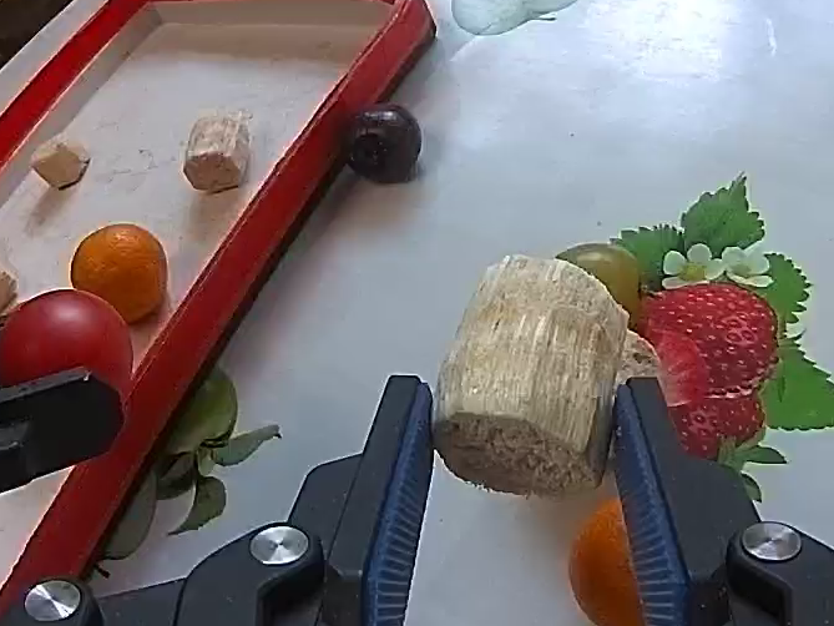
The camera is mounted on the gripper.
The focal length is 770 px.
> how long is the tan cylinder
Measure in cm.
4.0
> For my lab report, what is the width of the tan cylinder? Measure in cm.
2.8
